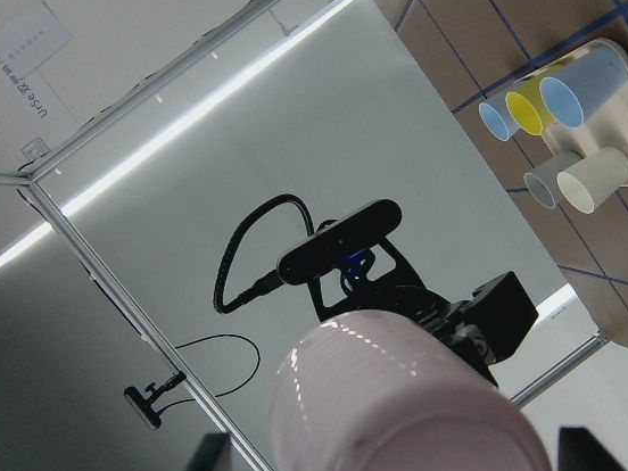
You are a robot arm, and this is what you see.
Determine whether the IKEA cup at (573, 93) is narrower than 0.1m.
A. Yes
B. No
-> A
